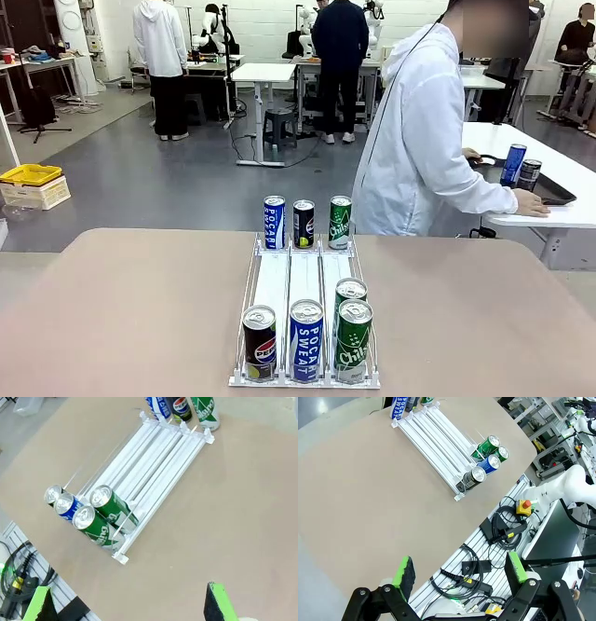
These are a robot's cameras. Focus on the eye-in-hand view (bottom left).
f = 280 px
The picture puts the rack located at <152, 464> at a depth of 28.0 inches.
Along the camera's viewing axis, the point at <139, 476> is 27.9 inches out.
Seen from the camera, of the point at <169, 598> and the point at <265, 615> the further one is the point at <169, 598>.
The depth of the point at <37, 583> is 33.8 inches.
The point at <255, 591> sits 18.8 inches from the camera.
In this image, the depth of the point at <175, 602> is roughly 20.7 inches.
